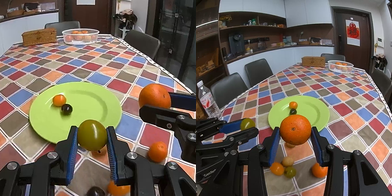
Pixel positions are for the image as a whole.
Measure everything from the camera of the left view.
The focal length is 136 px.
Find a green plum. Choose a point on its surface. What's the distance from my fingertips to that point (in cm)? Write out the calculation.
Where the fingertips would meet: at (91, 130), depth ≈ 13.1 cm
Green plum: at (91, 134), depth ≈ 10.5 cm
Forward = object depth − fingertip depth = 10.5 − 13.1 = -2.6 cm
Right of the fingertips ≈ 0.0 cm
Down from the fingertips ≈ -0.3 cm
Straight-line distance = √(forward² + right² + down²) = √((-2.6)² + 0.0² + (-0.3)²) = 2.6 cm
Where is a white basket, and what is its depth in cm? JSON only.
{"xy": [80, 36], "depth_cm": 81.9}
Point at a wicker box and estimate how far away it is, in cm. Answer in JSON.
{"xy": [39, 36], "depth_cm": 85.4}
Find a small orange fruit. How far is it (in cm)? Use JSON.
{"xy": [59, 99], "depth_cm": 32.7}
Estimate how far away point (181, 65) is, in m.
1.32
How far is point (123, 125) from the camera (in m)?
0.30
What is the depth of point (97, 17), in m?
2.20
